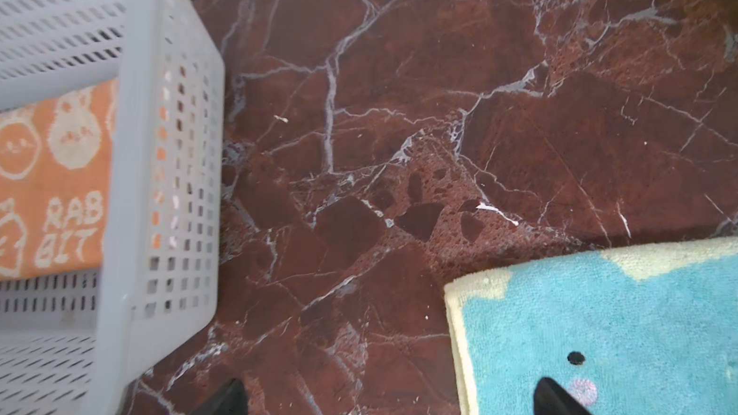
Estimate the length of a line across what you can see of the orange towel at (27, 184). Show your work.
Physical size ≈ 12.7 cm
Endpoints: (27, 106), (27, 278)
Size in the image = 278 − 106 = 172 px
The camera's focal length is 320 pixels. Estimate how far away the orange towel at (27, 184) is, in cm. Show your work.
Depth = focal length × physical size ÷ size in the image = 320 × 12.7 ÷ 172 = 23.6 cm
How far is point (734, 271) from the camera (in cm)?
16.9
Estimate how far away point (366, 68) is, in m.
0.233
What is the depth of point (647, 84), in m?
0.197
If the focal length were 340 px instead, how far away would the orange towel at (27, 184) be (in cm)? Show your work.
Depth = focal length × physical size ÷ size in the image = 340 × 12.7 ÷ 172 = 25.1 cm
